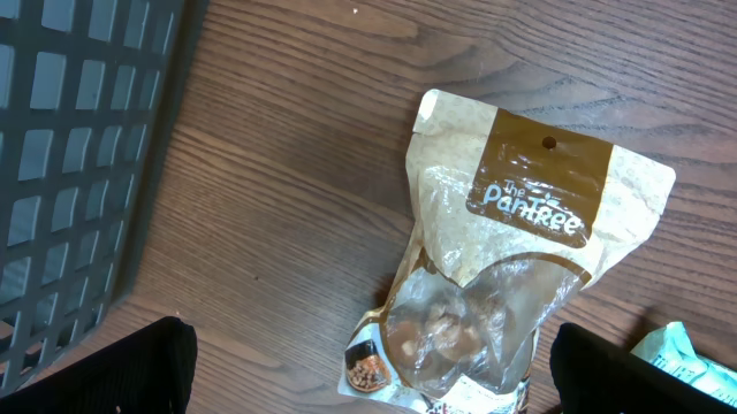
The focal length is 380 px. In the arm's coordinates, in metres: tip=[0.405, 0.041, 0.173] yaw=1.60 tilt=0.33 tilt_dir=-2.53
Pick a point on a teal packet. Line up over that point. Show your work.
Teal packet: at (685, 357)
Where the gripper would land: (414, 214)
Gap right in the picture ≈ 0.166 m
Gap up in the picture ≈ -0.076 m
Picture right, in the arm's axes = (cos(yaw), sin(yaw)) = (cos(1.60), sin(1.60)) = (-0.029, 1.000)
Picture up, in the arm's axes = (-sin(yaw), cos(yaw)) = (-1.000, -0.029)
Move = gap right × picture right + gap up × picture up = 0.166 × (-0.029, 1.000) + (-0.076) × (-1.000, -0.029) = (0.071, 0.168) m
Target = tip + move = (0.405, 0.041) + (0.071, 0.168) = (0.476, 0.209) m
Length of the move = √(0.071² + 0.168²) = 0.182 m
Lined up before moving (within 0.02 m)? 0.182 ≥ 0.02, so no
